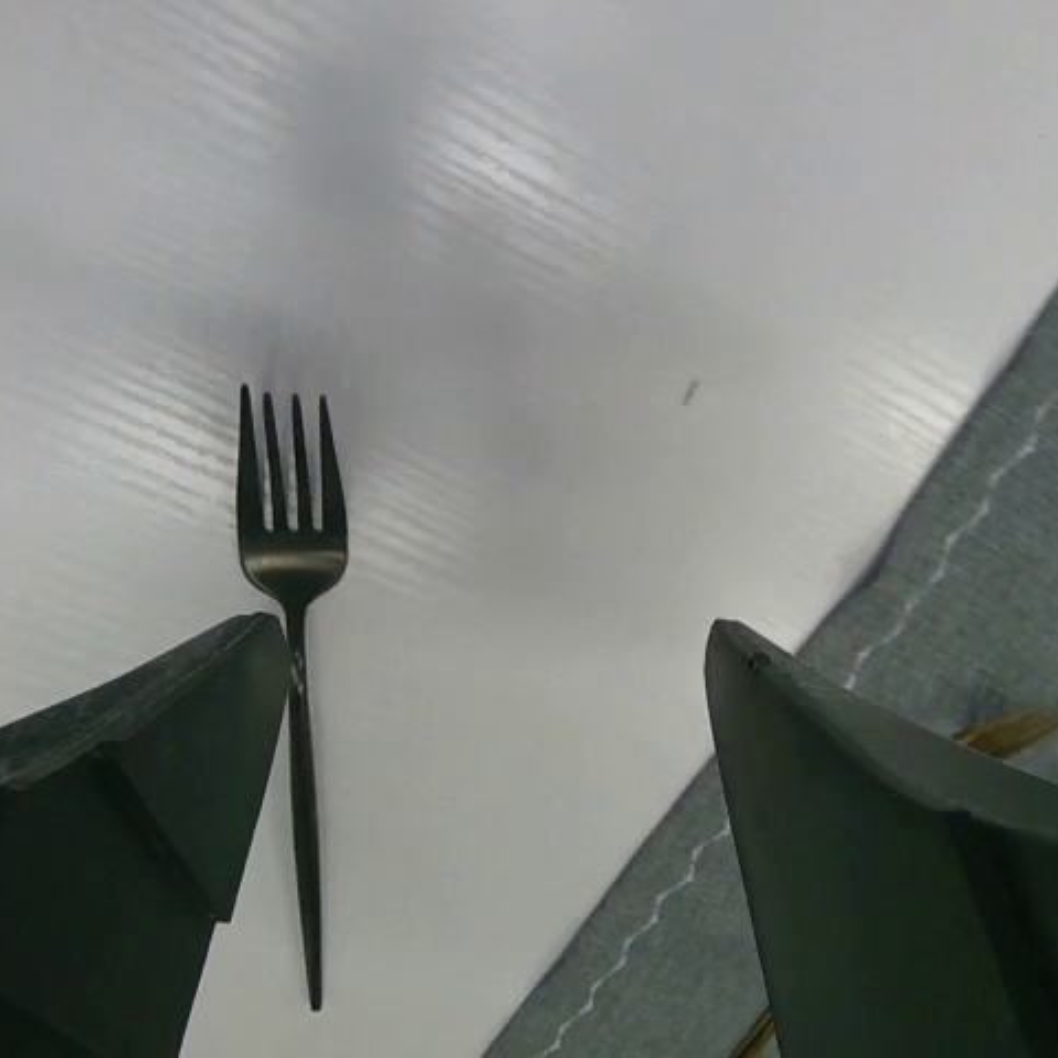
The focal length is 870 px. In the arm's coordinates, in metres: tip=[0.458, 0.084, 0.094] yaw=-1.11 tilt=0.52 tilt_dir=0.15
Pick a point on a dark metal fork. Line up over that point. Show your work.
Dark metal fork: pixel (296, 560)
Where the gripper would land: (453, 484)
Gap right in the image: about -0.041 m
Gap up in the image: about -0.017 m
Image right, in the arm's axes = (cos(yaw), sin(yaw)) = (cos(-1.11), sin(-1.11)) = (0.445, -0.896)
Image up, in the arm's axes = (-sin(yaw), cos(yaw)) = (0.896, 0.445)
Move = gap right * image right + gap up * image up = -0.041 * (0.445, -0.896) + (-0.017) * (0.896, 0.445) = (-0.033, 0.029) m
Goal = tip + move = (0.458, 0.084) + (-0.033, 0.029) = (0.425, 0.113) m
Length of the move = sqrt((-0.033)^2 + 0.029^2) = 0.044 m
Lined up before the move (within 0.02 m)? 0.044 >= 0.02, so no
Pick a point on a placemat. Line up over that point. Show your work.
Placemat: pixel (1045, 571)
Where the gripper would land: (453, 484)
Gap right in the image: about 0.179 m
Gap up in the image: about -0.038 m
Image right, in the arm's axes = (cos(yaw), sin(yaw)) = (cos(-1.11), sin(-1.11)) = (0.445, -0.896)
Image up, in the arm's axes = (-sin(yaw), cos(yaw)) = (0.896, 0.445)
Move = gap right * image right + gap up * image up = 0.179 * (0.445, -0.896) + (-0.038) * (0.896, 0.445) = (0.046, -0.177) m
Goal = tip + move = (0.458, 0.084) + (0.046, -0.177) = (0.504, -0.093) m
Length of the move = sqrt(0.046^2 + (-0.177)^2) = 0.183 m
Lined up before the move (within 0.02 m)? 0.183 >= 0.02, so no
